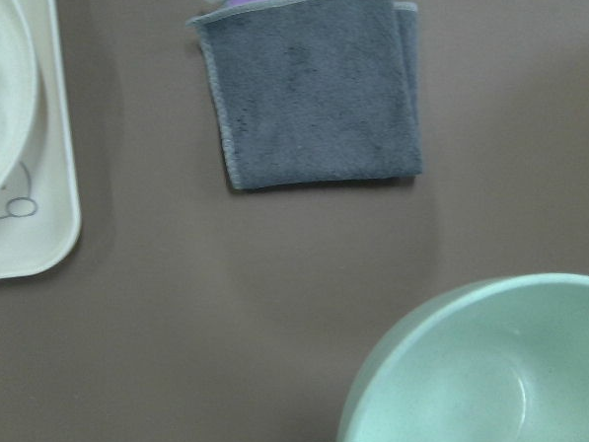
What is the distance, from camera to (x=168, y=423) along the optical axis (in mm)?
288

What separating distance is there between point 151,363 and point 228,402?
5.4 cm

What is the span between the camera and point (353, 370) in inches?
11.63

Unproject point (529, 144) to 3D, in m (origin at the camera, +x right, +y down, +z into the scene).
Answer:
(0.157, -0.051, 0.304)

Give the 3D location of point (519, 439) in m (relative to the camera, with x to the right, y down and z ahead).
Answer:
(0.093, 0.091, 0.187)

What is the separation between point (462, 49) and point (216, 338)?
0.814 feet

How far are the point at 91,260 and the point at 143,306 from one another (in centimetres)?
4.3

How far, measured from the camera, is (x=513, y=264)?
0.303 m

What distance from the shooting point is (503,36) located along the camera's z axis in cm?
30.4

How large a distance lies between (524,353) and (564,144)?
18.3 cm

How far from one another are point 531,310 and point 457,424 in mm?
56

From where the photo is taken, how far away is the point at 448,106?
0.301m

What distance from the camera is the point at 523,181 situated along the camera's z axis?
30.4 centimetres

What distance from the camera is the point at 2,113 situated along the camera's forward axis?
0.278m

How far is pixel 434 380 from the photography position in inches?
7.29

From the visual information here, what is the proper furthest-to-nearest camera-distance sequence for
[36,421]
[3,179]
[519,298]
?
[36,421], [3,179], [519,298]

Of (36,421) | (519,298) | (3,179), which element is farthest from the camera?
(36,421)

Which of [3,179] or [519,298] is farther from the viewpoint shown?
[3,179]

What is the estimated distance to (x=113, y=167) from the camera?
288mm

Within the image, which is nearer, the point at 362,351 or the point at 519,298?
the point at 519,298

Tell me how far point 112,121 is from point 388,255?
0.639 feet

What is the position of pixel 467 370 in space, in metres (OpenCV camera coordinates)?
(0.071, 0.061, 0.186)

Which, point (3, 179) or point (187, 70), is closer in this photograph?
point (3, 179)
